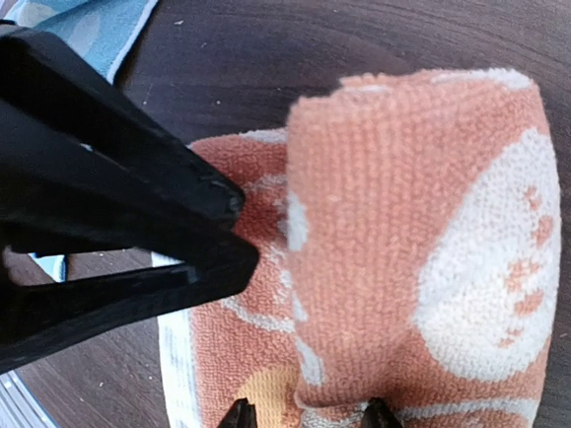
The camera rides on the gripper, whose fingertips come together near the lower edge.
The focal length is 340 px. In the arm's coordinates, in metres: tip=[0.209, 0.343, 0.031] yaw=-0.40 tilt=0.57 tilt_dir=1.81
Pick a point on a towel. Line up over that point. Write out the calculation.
Towel: at (401, 217)
Going straight down, the gripper lands at: (308, 413)
Gap right in the image ≈ 0.029 m
Gap up in the image ≈ 0.057 m
Image right, in the arm's axes = (cos(yaw), sin(yaw)) = (cos(-0.40), sin(-0.40)) = (0.921, -0.389)
Image up, in the arm's axes = (-sin(yaw), cos(yaw)) = (0.389, 0.921)
Move = gap right * image right + gap up * image up = 0.029 * (0.921, -0.389) + 0.057 * (0.389, 0.921) = (0.049, 0.041) m
New position = tip + move = (0.209, 0.343) + (0.049, 0.041) = (0.258, 0.384) m
Distance to move = sqrt(0.049^2 + 0.041^2) = 0.064 m
Already lined up (within 0.02 m)? 0.064 >= 0.02, so no
